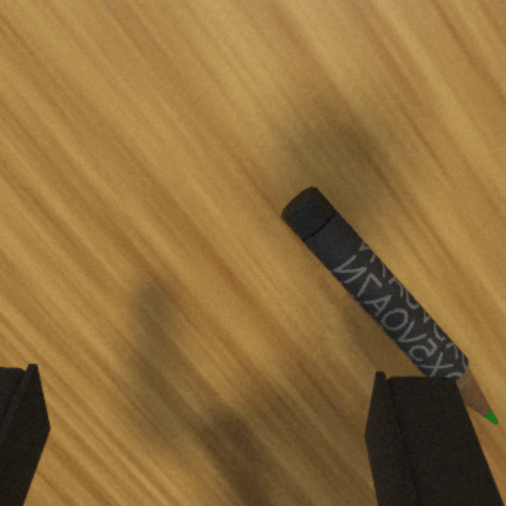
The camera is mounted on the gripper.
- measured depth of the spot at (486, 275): 21 cm
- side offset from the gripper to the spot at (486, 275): 9 cm right
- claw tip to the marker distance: 10 cm
